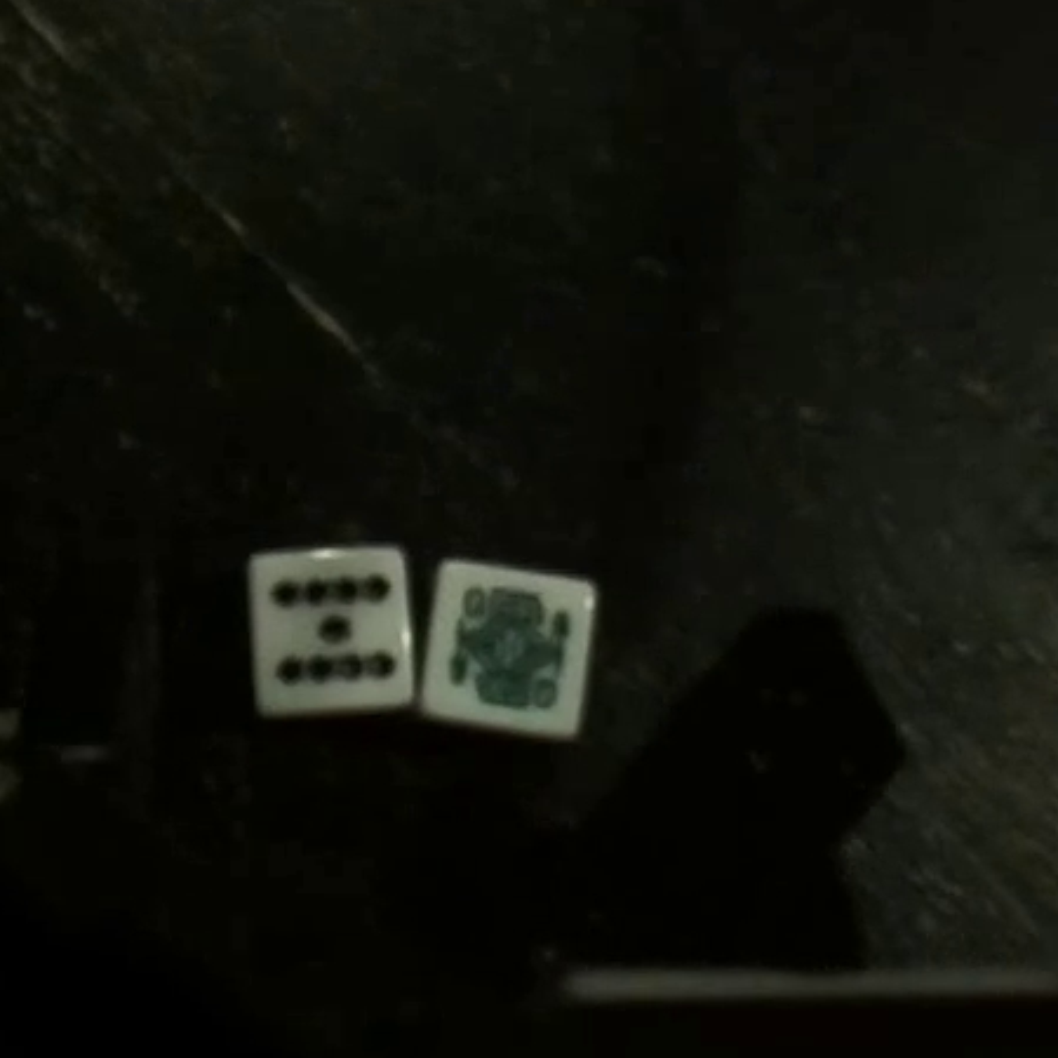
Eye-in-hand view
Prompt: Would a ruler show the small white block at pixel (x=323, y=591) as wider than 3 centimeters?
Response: No

